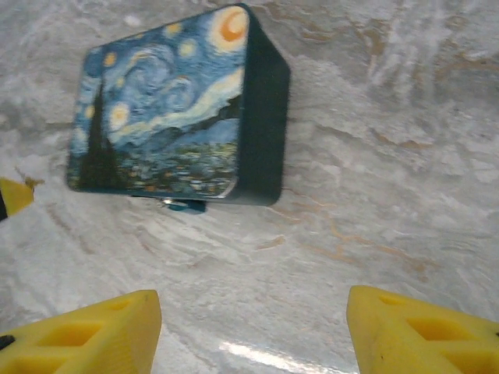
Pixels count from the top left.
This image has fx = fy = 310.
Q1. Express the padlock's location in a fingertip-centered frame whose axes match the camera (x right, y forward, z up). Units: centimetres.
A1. -5.8, 16.3, 1.9

